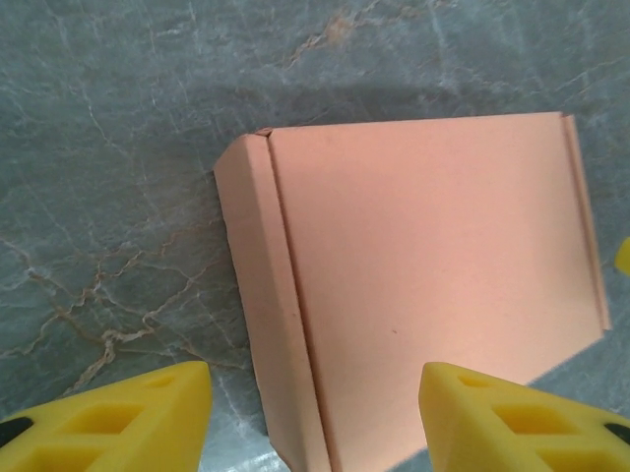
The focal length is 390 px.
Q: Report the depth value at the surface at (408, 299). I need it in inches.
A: 4.7 in.
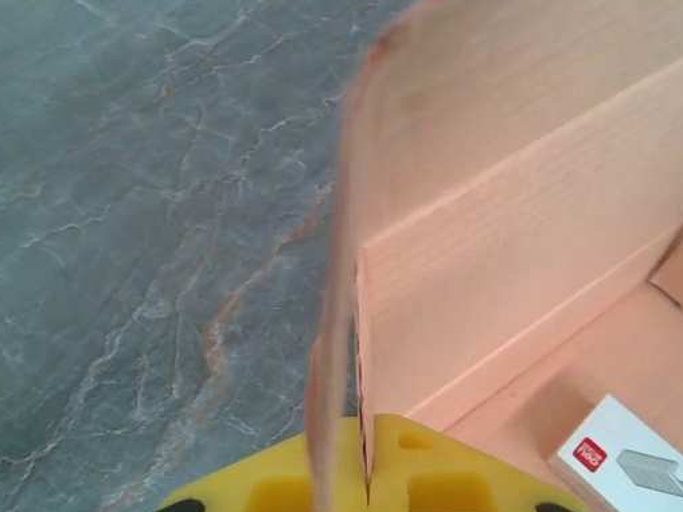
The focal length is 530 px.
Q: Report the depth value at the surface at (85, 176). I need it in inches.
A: 8.5 in.
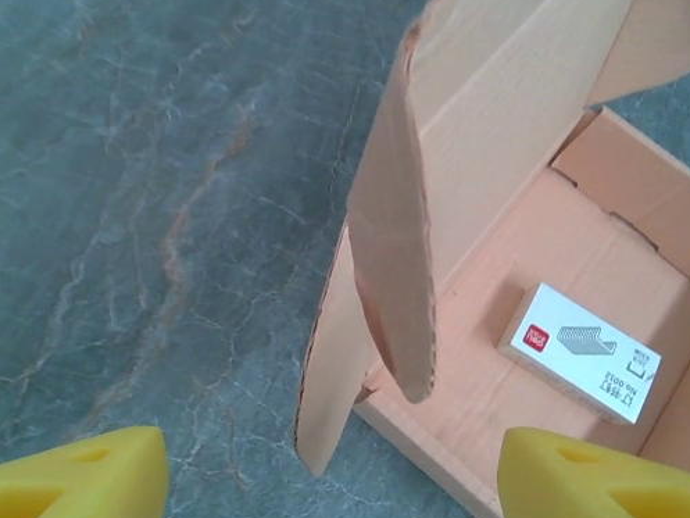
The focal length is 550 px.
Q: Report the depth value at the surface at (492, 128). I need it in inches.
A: 4.9 in.
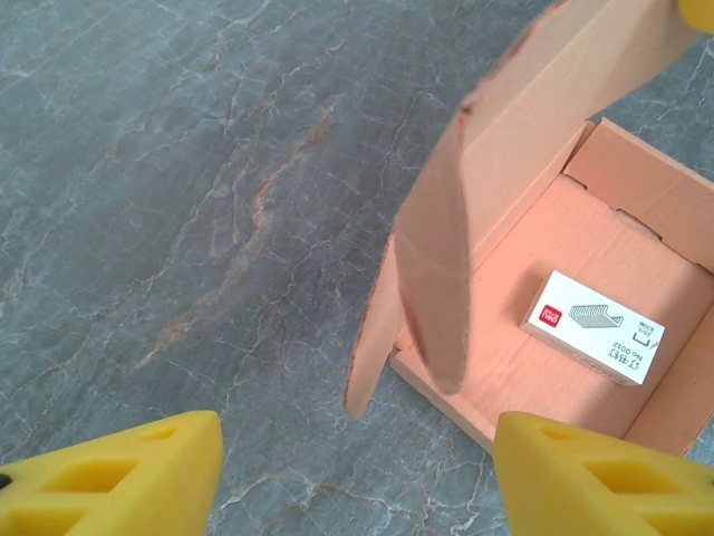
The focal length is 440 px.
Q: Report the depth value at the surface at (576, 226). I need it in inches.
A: 9.2 in.
